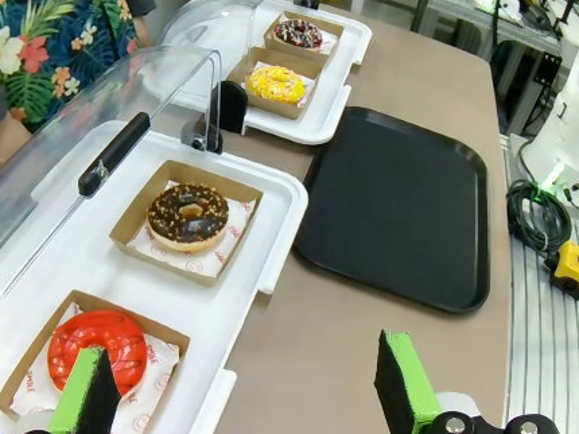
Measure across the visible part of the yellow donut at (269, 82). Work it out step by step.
Real size: about 8.9 cm
Edge pixels: (248, 78), (304, 88)
Apparent size = sqrt((304 - 248)^2 + (88 - 78)^2) = 57 px
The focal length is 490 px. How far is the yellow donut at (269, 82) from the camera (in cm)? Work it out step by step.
Distance = focal length * real size / apparent size = 490 * 8.9 / 57 = 76.5 cm
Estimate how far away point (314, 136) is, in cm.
67.7
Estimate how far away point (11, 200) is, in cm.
34.9
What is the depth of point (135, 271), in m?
0.524
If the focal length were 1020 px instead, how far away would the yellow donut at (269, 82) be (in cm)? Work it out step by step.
Distance = focal length * real size / apparent size = 1020 * 8.9 / 57 = 159.3 cm
